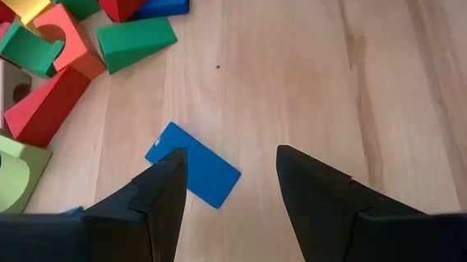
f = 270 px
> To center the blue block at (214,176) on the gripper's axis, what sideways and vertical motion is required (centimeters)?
left by 0.5 cm, down by 4.3 cm
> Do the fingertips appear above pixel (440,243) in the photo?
yes
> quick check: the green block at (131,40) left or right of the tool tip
left
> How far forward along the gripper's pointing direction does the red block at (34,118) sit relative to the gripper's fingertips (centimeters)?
8.5 cm
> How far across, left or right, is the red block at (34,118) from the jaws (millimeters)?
left by 136 mm
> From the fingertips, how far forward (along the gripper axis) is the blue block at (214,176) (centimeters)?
5.7 cm
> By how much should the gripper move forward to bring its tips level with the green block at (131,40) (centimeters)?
12.4 cm
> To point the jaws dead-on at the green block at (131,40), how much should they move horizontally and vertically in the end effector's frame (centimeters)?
left by 7.0 cm, up by 4.0 cm
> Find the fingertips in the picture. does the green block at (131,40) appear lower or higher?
higher
